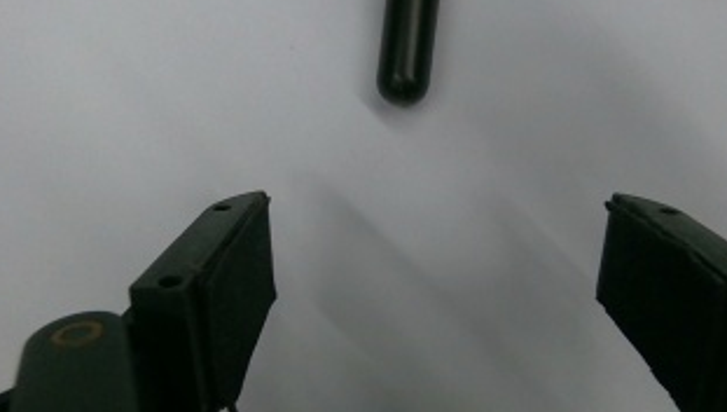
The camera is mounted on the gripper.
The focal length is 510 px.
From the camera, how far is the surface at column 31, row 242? 124 millimetres
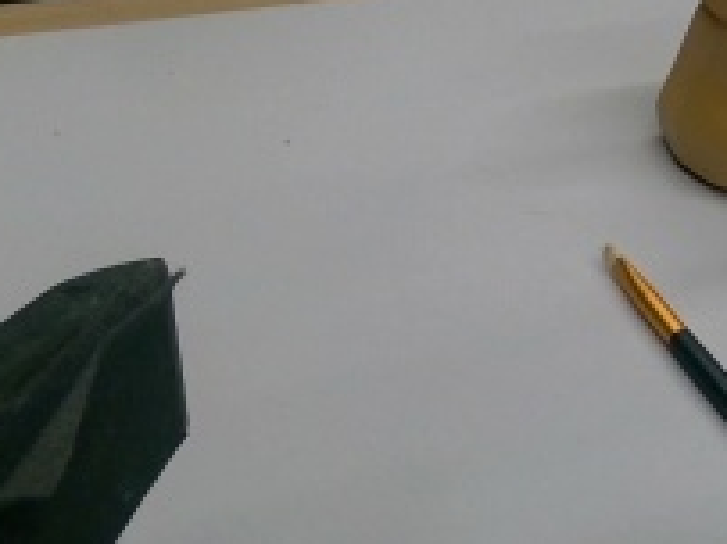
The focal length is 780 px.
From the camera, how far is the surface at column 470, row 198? 279 millimetres
